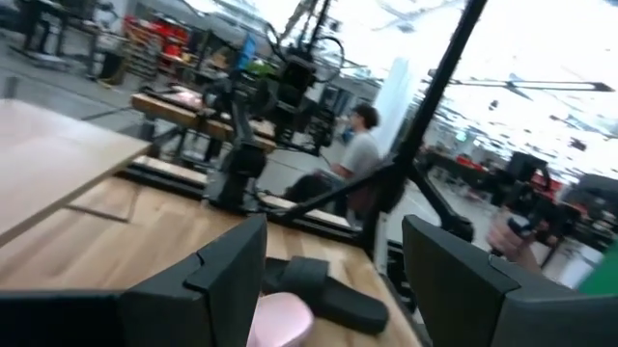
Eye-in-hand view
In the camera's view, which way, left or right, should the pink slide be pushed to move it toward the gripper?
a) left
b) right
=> b
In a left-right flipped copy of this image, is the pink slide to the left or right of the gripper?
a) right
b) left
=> a
